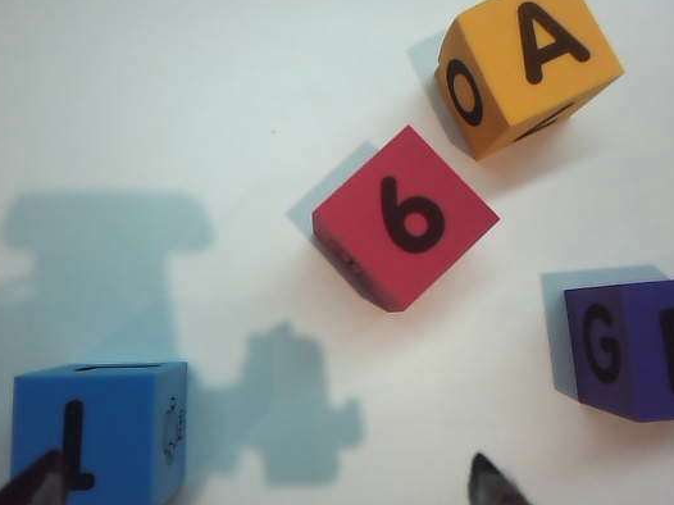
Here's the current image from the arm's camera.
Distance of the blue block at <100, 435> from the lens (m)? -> 0.205 metres
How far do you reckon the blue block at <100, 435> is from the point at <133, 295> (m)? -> 0.072 metres
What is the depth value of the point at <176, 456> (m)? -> 0.238 metres
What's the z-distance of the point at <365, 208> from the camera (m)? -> 0.217 metres
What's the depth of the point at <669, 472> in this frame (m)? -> 0.262 metres
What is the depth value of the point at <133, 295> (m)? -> 0.261 metres
